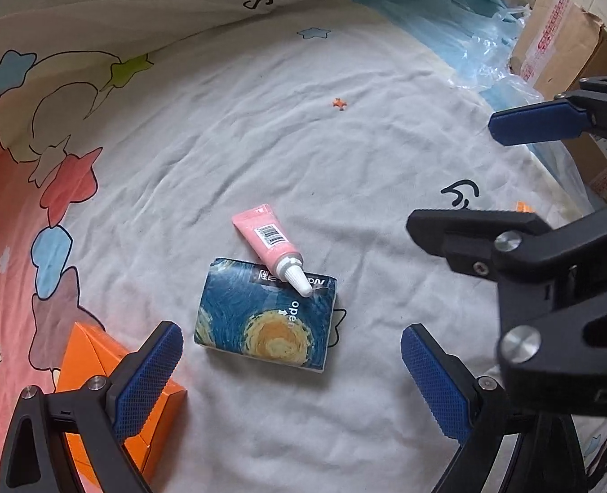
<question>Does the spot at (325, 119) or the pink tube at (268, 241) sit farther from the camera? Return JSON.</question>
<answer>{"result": "spot at (325, 119)"}</answer>
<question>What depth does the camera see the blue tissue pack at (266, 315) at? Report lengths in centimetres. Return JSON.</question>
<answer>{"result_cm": 12.3}</answer>
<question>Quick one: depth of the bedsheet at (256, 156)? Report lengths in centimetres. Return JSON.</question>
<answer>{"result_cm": 17.6}</answer>
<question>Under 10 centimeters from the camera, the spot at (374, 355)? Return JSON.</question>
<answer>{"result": false}</answer>
